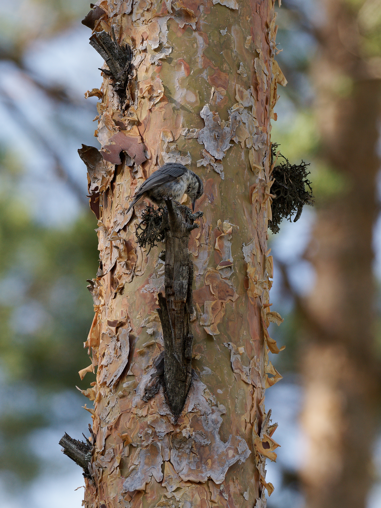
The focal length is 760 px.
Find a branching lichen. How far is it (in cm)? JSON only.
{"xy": [288, 189], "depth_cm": 141.9}
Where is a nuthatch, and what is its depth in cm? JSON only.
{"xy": [170, 184], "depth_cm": 113.6}
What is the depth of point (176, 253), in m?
1.03
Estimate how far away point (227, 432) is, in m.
1.09
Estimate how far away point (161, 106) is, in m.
1.20
